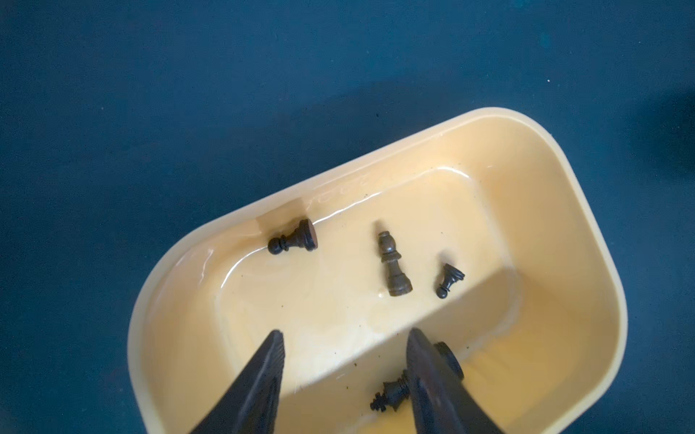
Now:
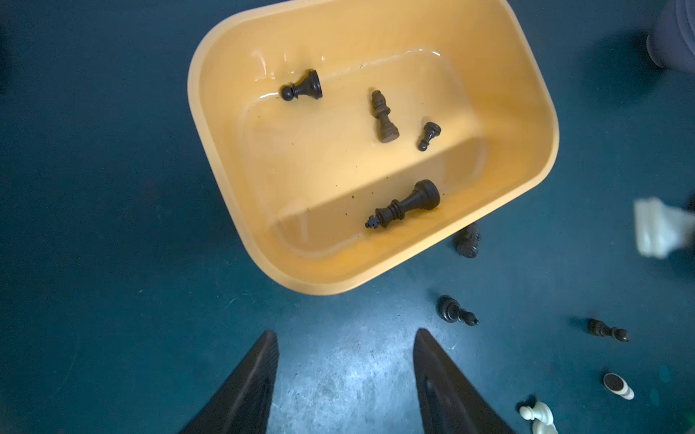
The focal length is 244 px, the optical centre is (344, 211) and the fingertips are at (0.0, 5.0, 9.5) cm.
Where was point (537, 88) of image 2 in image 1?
[595, 251]
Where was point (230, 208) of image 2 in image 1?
out of view
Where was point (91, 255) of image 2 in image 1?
out of view
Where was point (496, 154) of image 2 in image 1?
[535, 298]
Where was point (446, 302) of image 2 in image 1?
out of view
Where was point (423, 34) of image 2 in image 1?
[444, 152]
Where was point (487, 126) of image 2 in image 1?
[521, 258]
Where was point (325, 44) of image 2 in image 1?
[322, 192]
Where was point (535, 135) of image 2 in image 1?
[592, 308]
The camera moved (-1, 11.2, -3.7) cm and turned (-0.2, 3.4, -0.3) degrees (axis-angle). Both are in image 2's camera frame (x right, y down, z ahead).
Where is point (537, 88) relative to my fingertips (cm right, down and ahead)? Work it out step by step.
Match in image 1: (595, 251)
Lens distortion: small
With the camera's turn undone = (595, 251) rotated by (0.2, -3.4, 0.3) degrees = (567, 249)
Shift in y = 249 − 88 = 161 px
Pixels from centre = 249 − 211 = 38 px
Depth = (focal length × move down − pixels from centre × move ahead) ÷ shift = (244 × 11.2 − 38 × (-3.7)) ÷ 161 = (2732.8 − (-140.6)) ÷ 161 = 2873.4 ÷ 161 = 17.8 cm
Right of the camera ≈ 14.2 cm
Down from the camera ≈ -8.4 cm
Offset = (right, down, depth) − fingertips = (14.2, -8.4, 17.8) − (0.0, 5.0, 9.5) = (14.2, -13.4, 8.3) cm
If I closed now, would that point be between the fingertips? no
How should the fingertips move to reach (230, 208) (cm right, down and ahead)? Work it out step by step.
Match in image 1: out of view, so can't triangulate
Depth by eye ≈ 12.9 cm
Right of the camera = (x − centre x) × depth ÷ focal length = (230 − 344) × 12.9 ÷ 244 = -6.0 cm
Down from the camera = (y − centre y) × depth ÷ focal length = (208 − 211) × 12.9 ÷ 244 = -0.2 cm
Offset = (right, down, depth) − fingertips = (-6.0, -0.2, 12.9) − (0.0, 5.0, 9.5) = (-6.0, -5.2, 3.4) cm
If I closed now, would that point be between the fingertips? no
